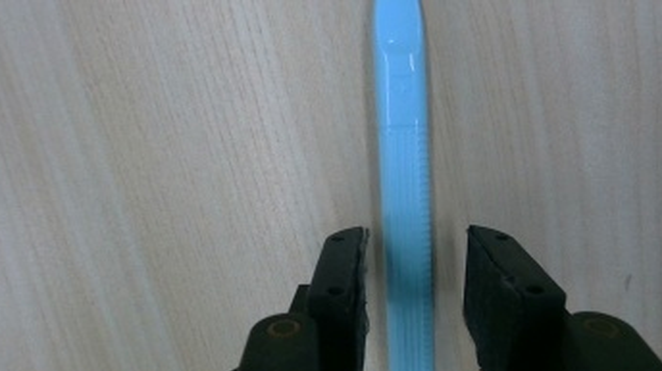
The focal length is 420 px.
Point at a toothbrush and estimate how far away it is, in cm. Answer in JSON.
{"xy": [399, 41], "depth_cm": 9.9}
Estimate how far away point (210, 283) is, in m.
0.118
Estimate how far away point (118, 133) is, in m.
0.111
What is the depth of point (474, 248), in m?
0.088
